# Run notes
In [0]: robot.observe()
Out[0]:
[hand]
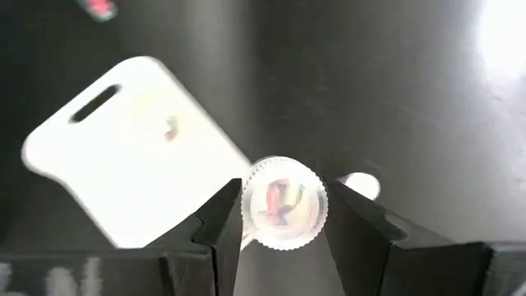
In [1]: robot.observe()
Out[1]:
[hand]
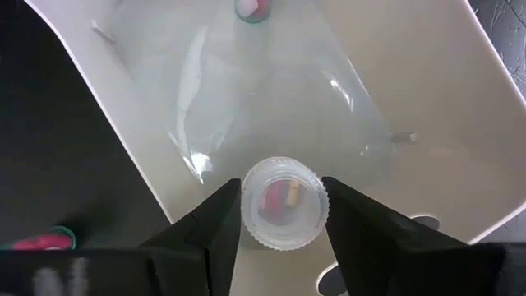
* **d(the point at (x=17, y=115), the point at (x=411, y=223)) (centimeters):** 20.6
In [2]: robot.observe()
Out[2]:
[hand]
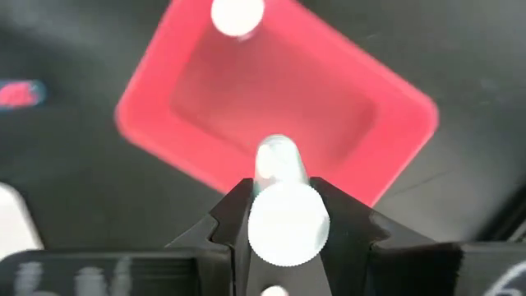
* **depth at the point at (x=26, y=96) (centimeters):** 23.3
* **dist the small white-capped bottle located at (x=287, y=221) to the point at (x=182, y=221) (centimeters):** 21.3
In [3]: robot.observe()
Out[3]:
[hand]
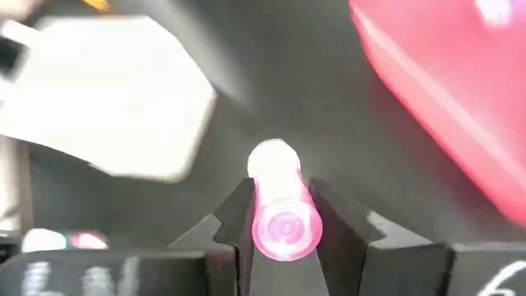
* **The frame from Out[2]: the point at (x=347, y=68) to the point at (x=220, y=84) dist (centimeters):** 10.9
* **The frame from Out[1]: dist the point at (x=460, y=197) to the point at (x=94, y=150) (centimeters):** 18.8
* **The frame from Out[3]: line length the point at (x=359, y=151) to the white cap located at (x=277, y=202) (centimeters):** 15.5
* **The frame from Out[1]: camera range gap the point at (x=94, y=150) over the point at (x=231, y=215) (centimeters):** 7.8
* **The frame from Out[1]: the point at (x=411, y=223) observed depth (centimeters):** 6.8
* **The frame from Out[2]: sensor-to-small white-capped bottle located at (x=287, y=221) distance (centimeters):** 8.6
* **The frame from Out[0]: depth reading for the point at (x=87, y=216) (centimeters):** 29.3
